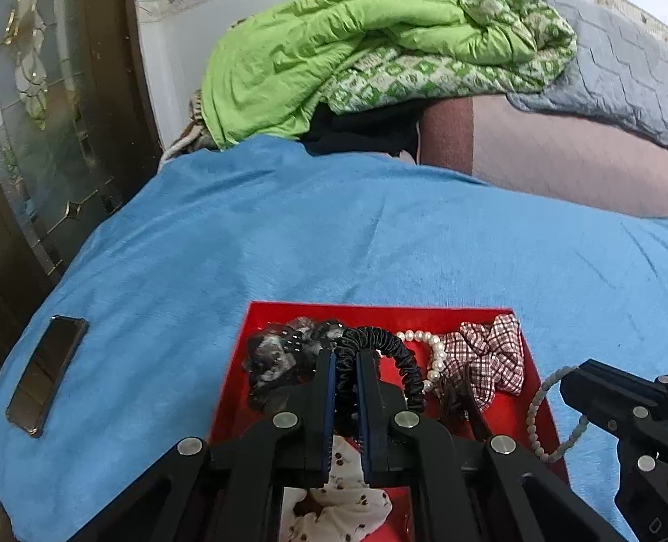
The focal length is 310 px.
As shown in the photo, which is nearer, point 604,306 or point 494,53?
point 604,306

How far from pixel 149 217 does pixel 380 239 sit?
0.366 m

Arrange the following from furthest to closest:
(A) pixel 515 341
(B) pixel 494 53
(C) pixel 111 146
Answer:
1. (C) pixel 111 146
2. (B) pixel 494 53
3. (A) pixel 515 341

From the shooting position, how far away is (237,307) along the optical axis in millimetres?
297

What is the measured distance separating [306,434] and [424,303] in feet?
0.797

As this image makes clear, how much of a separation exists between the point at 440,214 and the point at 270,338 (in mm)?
325

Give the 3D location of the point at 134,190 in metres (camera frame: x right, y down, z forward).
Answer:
(-0.654, -0.265, 0.839)

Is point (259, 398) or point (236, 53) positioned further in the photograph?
point (236, 53)

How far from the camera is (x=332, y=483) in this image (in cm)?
13.6

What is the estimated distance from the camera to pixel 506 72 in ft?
1.440

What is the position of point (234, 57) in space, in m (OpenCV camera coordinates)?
(-0.226, -0.476, 0.544)

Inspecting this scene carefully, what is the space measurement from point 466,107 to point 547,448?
22.39 inches

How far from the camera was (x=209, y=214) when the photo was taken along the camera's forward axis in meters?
0.432

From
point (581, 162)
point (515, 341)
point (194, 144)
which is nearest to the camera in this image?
point (515, 341)

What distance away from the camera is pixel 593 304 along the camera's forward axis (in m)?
0.277

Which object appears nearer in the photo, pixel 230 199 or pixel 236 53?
pixel 230 199

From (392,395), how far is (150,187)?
62.0 centimetres

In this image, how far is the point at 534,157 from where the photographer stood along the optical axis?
48.3 centimetres

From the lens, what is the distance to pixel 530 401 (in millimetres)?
189

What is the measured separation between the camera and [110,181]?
742 mm

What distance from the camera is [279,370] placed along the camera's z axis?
0.192 m

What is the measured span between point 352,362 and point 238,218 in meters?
0.357

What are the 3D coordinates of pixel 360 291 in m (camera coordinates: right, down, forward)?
(0.027, 0.021, 0.310)
